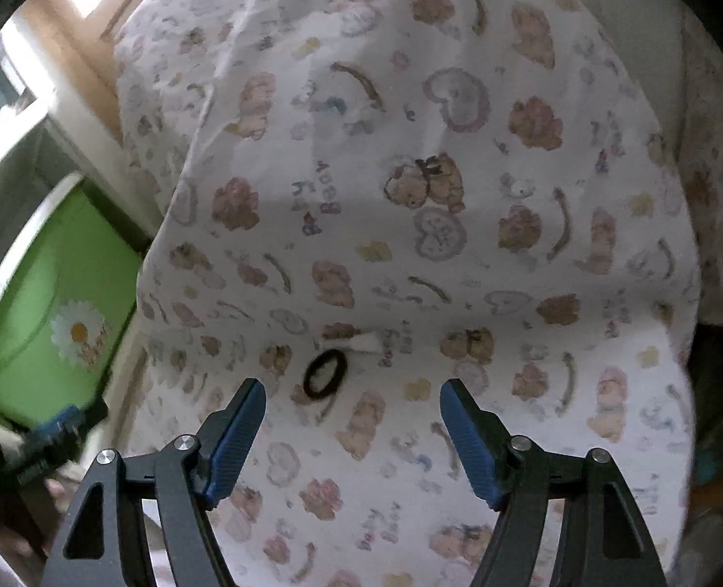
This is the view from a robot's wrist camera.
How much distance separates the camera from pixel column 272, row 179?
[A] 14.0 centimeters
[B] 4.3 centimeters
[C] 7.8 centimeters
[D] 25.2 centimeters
[A] 14.0 centimeters
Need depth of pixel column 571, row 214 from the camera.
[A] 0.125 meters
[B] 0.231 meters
[A] 0.125 meters
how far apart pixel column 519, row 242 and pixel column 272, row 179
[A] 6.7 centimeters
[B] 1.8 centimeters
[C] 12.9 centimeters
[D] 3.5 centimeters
[C] 12.9 centimeters
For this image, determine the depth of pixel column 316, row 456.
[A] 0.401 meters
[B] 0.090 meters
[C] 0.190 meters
[C] 0.190 meters
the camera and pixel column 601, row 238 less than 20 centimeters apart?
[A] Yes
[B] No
[A] Yes
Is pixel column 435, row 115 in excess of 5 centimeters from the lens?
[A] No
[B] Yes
[B] Yes
